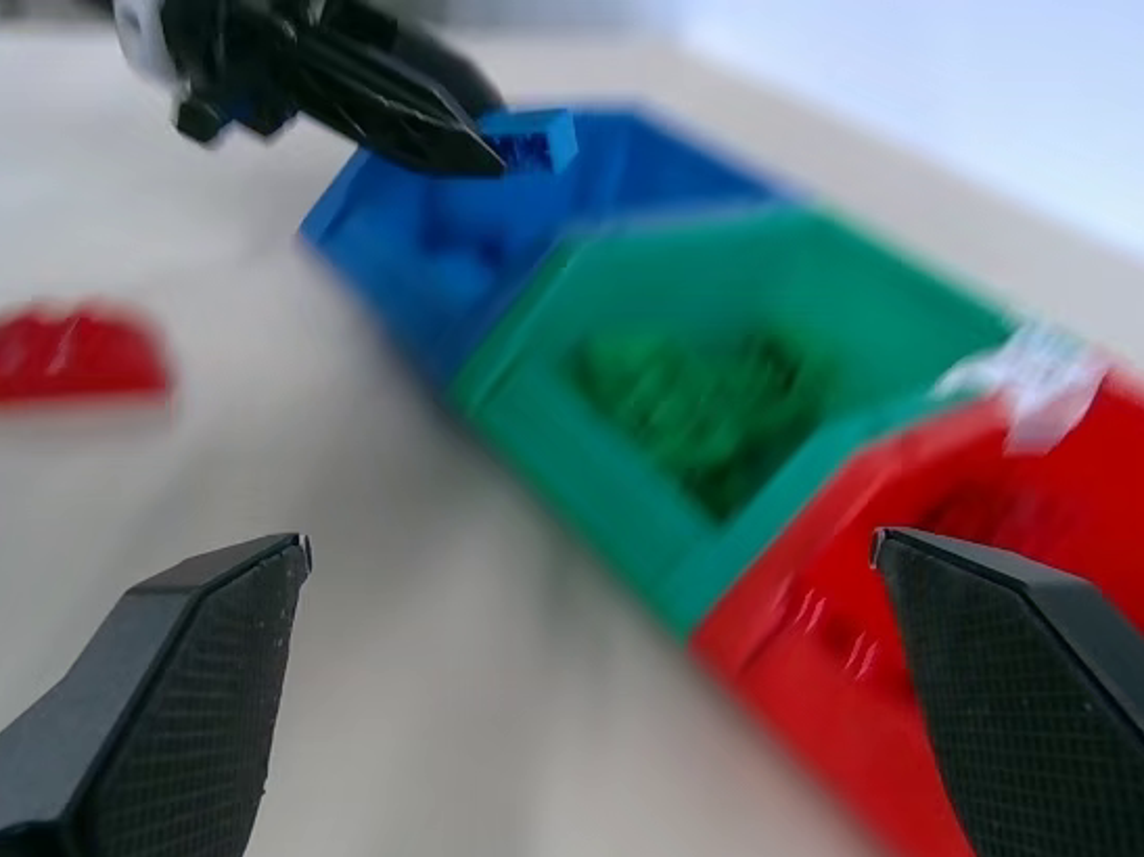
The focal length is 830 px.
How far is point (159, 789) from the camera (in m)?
0.06
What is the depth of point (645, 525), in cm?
23.0
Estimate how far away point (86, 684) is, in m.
0.06
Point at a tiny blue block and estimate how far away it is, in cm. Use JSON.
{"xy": [429, 276], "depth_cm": 29.7}
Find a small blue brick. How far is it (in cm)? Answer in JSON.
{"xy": [536, 141], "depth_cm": 24.6}
